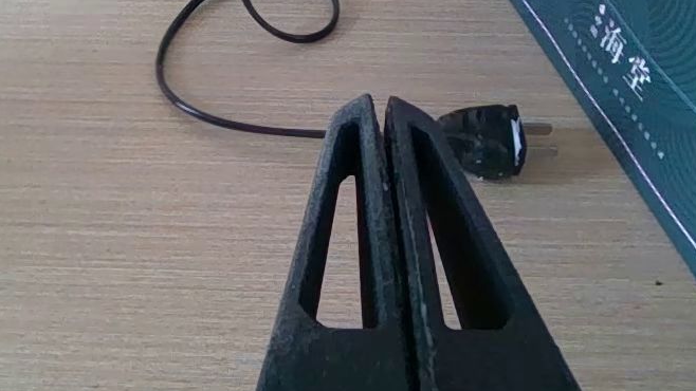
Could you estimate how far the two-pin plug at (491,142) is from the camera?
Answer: 27.5 centimetres
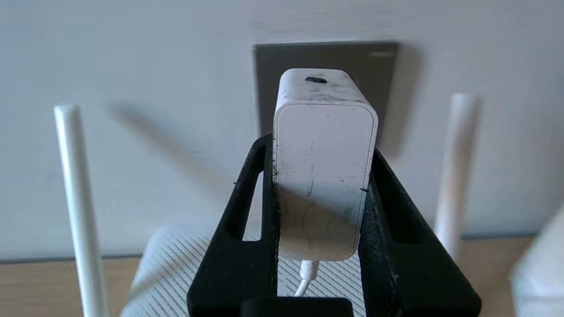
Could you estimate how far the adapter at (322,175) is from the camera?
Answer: 9.6 centimetres
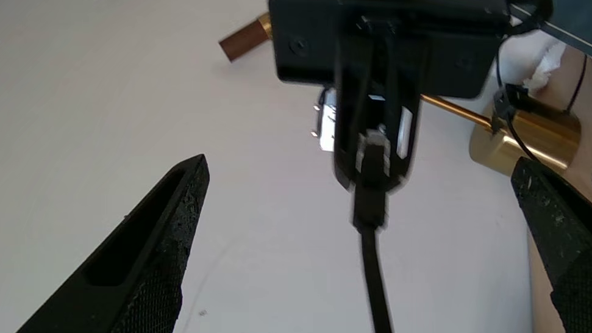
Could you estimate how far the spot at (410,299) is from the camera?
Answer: 44.9 centimetres
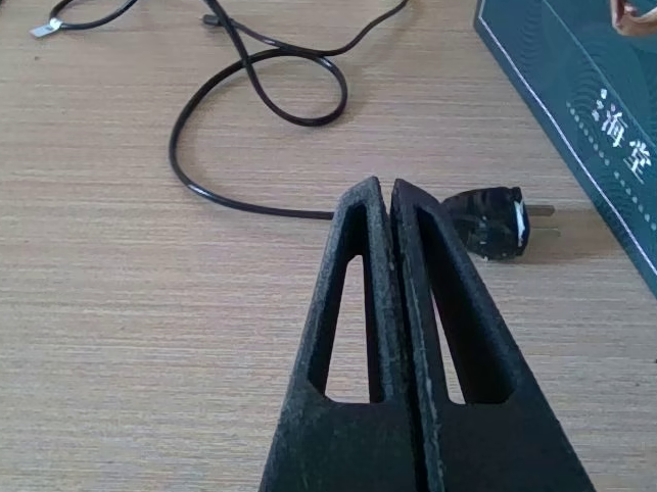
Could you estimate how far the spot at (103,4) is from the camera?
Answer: 40.7 centimetres
